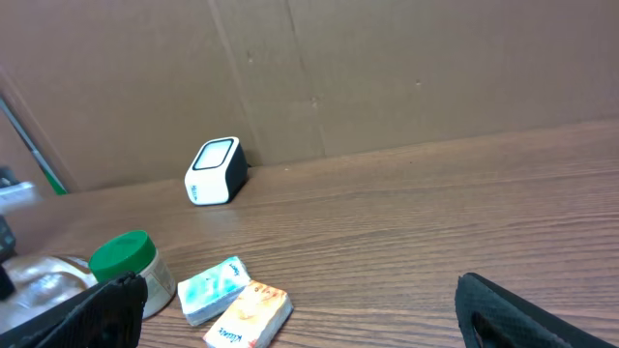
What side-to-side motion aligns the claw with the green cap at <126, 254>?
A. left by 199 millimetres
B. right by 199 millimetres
A
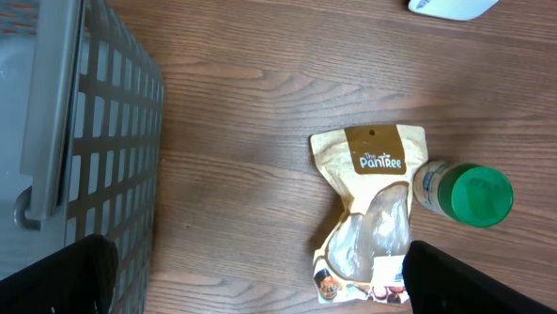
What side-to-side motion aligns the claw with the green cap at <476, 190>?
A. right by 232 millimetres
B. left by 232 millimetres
A
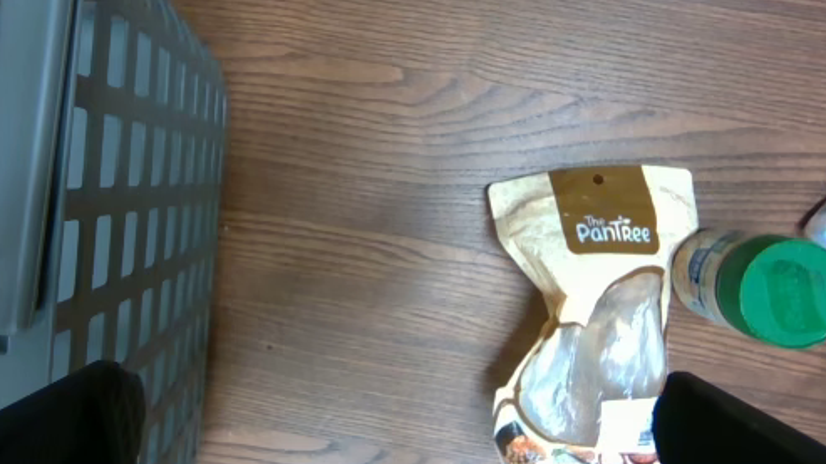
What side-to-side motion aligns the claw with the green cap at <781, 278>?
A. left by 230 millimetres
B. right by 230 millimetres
B
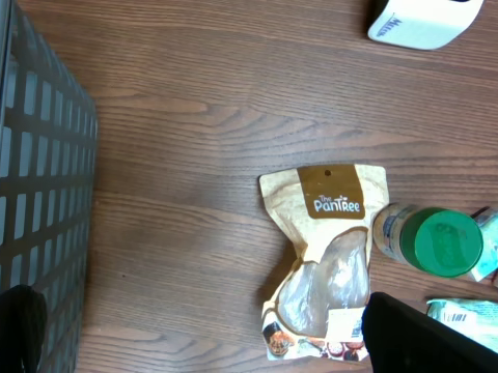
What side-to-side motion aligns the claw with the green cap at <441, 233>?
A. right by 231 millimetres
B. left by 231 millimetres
A
